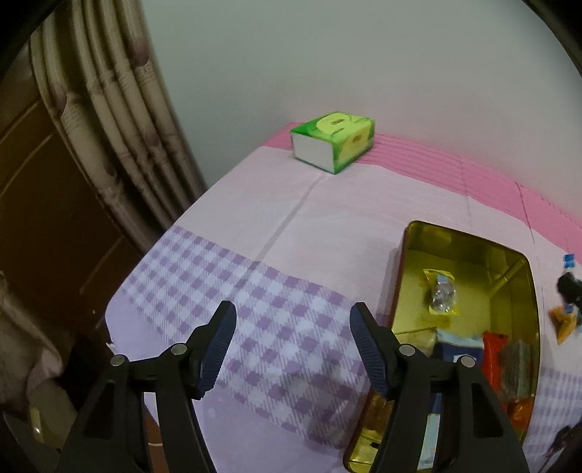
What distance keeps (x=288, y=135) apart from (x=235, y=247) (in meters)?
0.323

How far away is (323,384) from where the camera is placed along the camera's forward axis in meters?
0.167

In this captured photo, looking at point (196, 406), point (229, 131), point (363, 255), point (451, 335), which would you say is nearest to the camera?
point (451, 335)

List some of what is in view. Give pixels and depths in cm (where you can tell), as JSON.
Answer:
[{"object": "pink cloth", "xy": [327, 218], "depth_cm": 29.0}, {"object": "tin", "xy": [406, 254]}]

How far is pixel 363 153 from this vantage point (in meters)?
0.384

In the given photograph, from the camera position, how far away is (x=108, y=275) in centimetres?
83.8

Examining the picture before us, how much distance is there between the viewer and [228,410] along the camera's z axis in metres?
0.157

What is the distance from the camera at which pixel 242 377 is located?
0.583 feet

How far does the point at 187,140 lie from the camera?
0.806m

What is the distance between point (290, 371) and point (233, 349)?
0.200 ft

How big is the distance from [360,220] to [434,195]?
0.476 feet

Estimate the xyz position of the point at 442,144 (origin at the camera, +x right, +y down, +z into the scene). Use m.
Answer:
(0.325, -0.218, 0.364)

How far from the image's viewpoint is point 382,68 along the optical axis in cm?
31.6

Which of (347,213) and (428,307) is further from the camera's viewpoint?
(347,213)

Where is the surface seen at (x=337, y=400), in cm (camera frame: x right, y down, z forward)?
(3.9, 13.2, 15.5)

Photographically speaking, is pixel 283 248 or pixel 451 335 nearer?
pixel 451 335

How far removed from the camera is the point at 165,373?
58 mm

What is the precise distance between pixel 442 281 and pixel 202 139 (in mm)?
885
